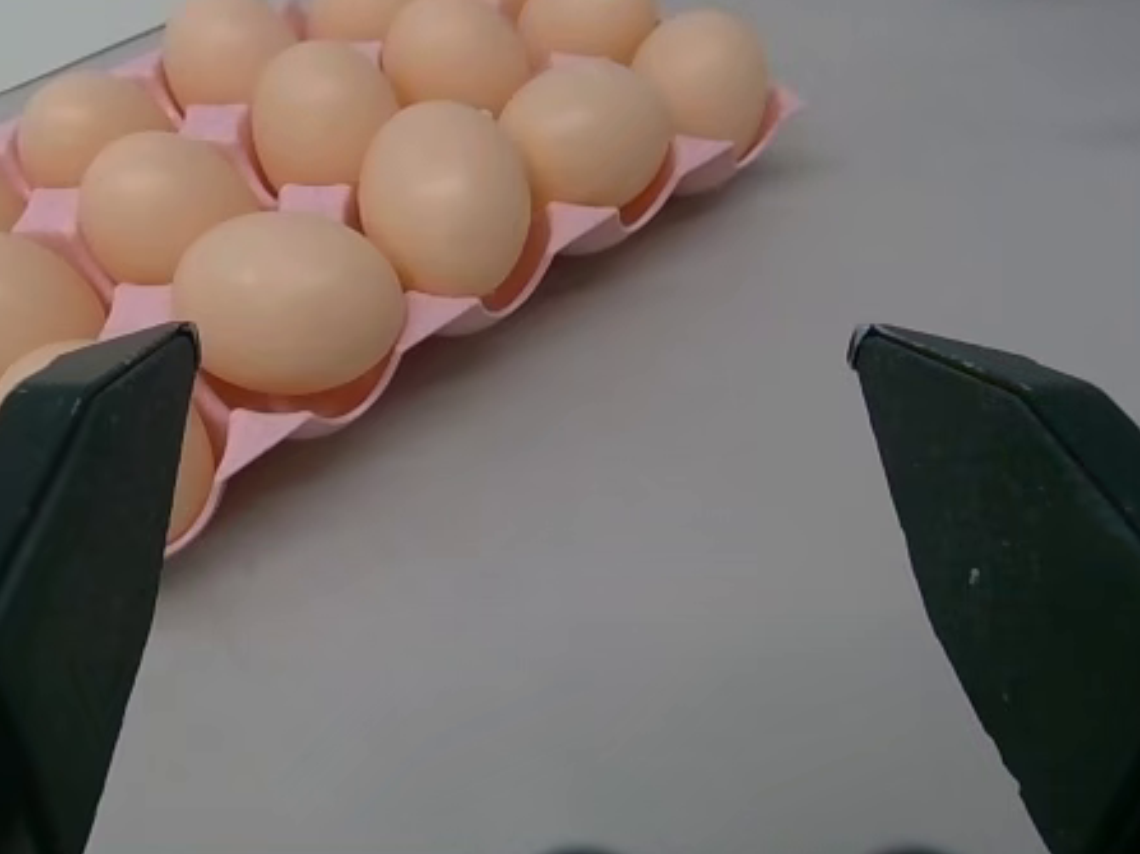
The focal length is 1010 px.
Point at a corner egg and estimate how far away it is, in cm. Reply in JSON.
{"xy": [445, 202], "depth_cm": 21.3}
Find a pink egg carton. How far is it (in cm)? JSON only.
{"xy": [246, 424], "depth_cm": 19.7}
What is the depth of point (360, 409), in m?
0.212
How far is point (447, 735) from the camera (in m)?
0.183
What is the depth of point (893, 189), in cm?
28.3
